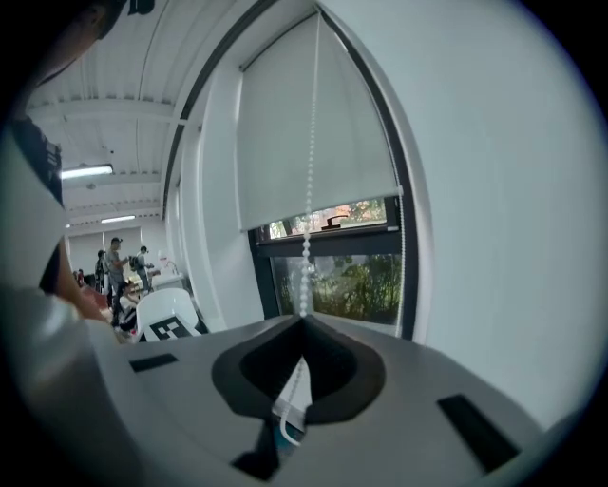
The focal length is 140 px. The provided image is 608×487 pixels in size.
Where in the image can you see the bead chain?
[310, 183]

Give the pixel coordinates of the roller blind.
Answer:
(313, 124)

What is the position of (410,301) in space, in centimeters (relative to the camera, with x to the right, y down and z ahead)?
(30.7, 16.6, 34.7)

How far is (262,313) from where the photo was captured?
811 mm

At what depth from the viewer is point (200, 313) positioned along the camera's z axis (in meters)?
1.17

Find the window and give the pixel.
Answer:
[347,276]

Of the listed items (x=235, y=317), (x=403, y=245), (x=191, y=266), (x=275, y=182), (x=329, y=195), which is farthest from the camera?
(x=191, y=266)

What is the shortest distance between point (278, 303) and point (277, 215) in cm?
61.4

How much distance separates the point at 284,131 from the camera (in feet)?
1.60

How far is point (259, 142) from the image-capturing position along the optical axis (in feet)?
1.91

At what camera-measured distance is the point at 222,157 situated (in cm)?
64.3

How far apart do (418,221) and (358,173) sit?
0.20 metres

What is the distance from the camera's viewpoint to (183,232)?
1.13m

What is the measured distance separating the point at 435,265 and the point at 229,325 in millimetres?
863

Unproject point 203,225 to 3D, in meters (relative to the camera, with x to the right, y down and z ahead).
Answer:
(-0.478, -0.090, 0.586)

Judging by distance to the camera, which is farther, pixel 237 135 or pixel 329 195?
pixel 237 135

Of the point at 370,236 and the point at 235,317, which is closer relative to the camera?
the point at 370,236

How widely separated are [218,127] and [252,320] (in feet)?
3.71

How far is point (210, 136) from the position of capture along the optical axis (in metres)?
0.57

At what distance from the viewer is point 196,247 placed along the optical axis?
47.21 inches
